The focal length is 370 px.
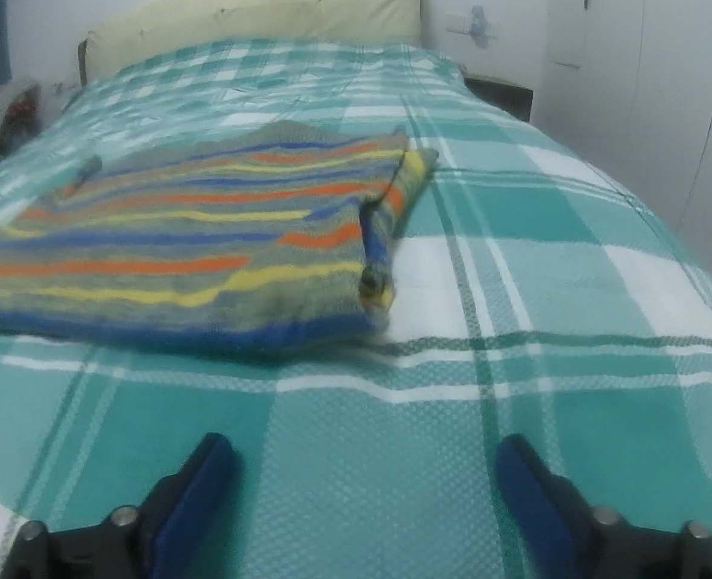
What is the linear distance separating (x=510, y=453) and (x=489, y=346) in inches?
2.12

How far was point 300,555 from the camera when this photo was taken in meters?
0.074

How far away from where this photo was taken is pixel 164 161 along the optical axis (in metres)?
0.323

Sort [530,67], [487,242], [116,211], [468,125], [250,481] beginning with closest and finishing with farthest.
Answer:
[250,481]
[487,242]
[116,211]
[468,125]
[530,67]

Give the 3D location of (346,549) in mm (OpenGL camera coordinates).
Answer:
(-3, -65, -75)

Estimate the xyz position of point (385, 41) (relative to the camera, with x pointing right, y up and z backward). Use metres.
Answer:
(0.111, 1.027, -1.249)

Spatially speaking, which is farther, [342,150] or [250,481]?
[342,150]

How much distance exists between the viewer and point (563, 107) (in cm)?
130.8

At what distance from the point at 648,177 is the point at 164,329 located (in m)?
1.255

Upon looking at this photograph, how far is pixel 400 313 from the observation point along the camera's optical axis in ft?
0.501

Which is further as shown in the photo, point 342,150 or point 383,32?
point 383,32

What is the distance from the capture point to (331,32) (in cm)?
123.9

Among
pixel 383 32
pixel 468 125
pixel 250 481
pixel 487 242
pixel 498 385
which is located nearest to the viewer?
pixel 250 481

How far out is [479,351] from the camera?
13.2 centimetres

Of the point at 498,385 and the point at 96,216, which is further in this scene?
the point at 96,216

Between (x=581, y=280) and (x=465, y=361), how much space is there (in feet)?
0.312

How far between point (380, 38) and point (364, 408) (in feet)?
5.204

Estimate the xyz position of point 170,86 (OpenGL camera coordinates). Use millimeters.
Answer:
(-691, 789, -1100)

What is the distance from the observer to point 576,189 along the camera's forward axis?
0.248 meters

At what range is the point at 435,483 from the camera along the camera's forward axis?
0.090 metres

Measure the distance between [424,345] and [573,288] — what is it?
93 millimetres

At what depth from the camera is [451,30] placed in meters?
1.377

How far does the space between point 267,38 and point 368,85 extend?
2.777ft
